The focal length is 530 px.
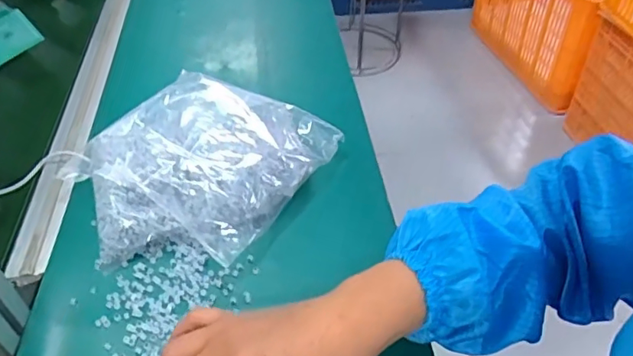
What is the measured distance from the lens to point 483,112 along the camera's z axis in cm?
176.1

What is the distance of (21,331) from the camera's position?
388 millimetres

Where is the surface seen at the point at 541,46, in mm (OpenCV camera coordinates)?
(787, -459, 1838)

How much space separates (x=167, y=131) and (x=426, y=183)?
130.3 cm

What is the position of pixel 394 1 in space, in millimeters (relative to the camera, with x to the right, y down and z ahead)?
(338, -763, 2267)

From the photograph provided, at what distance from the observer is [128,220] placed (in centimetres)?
43.6

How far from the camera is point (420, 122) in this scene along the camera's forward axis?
5.640 feet

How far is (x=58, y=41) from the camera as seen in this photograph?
0.733 metres

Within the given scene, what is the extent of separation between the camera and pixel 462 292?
0.333 m

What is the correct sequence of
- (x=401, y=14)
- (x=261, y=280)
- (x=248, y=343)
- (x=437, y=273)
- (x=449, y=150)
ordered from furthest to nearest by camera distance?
(x=401, y=14) > (x=449, y=150) > (x=261, y=280) > (x=437, y=273) > (x=248, y=343)

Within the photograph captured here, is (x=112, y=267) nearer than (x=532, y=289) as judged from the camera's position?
No

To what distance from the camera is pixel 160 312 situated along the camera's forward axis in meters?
0.408

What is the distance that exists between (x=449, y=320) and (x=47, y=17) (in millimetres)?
720

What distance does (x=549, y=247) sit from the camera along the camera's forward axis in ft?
1.167

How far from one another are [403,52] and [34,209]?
1.763 m

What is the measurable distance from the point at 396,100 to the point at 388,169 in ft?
0.822

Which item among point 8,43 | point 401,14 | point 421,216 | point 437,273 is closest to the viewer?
point 437,273

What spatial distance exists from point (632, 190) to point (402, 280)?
146 mm

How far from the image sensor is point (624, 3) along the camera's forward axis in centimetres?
132.7

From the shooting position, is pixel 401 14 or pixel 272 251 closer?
pixel 272 251

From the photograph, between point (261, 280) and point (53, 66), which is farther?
point (53, 66)

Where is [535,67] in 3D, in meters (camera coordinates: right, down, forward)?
(0.782, -0.394, 1.877)

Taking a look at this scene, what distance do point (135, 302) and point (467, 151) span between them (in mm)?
1457
